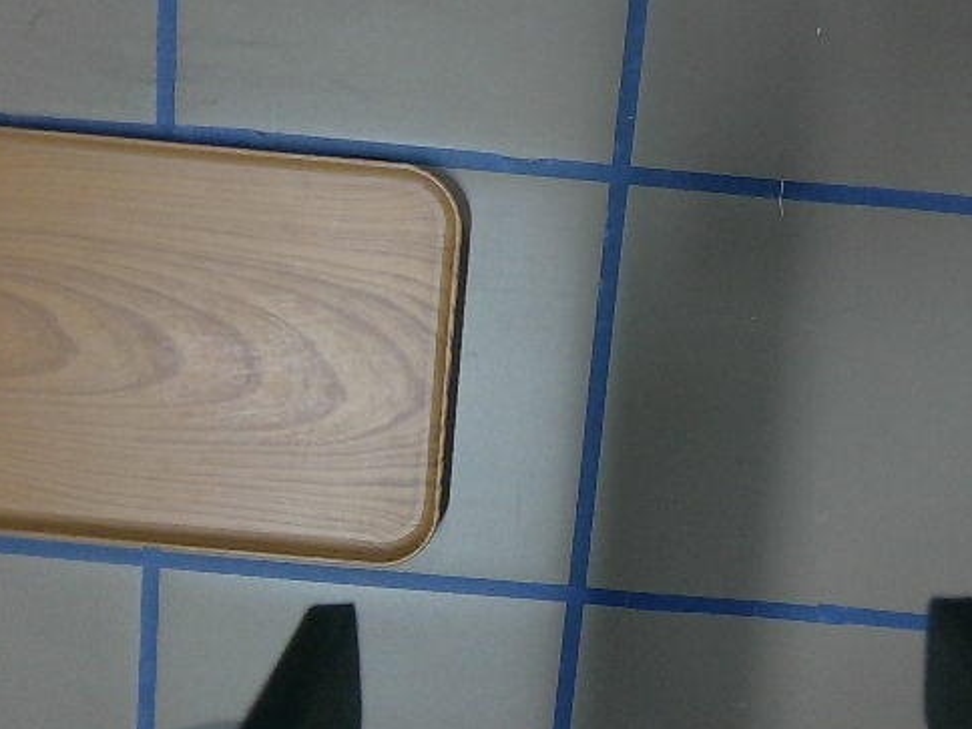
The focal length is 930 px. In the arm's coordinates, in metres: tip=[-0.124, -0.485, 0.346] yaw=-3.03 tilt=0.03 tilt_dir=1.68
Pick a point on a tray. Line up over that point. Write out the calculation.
Tray: at (179, 338)
Spot straight below the gripper: (586, 307)
Offset right in the picture ≈ -0.222 m
Offset up in the picture ≈ -0.013 m
Picture right, in the arm's axes = (cos(yaw), sin(yaw)) = (cos(-3.03), sin(-3.03)) = (-0.994, -0.111)
Picture up, in the arm's axes = (-sin(yaw), cos(yaw)) = (0.111, -0.994)
Move = offset right × picture right + offset up × picture up = -0.222 × (-0.994, -0.111) + (-0.013) × (0.111, -0.994) = (0.219, 0.038) m
Goal = tip + move = (-0.124, -0.485) + (0.219, 0.038) = (0.095, -0.447) m
Length of the move = √(0.219² + 0.038²) = 0.222 m
Already lined up (within 0.02 m)? 0.222 ≥ 0.02, so no
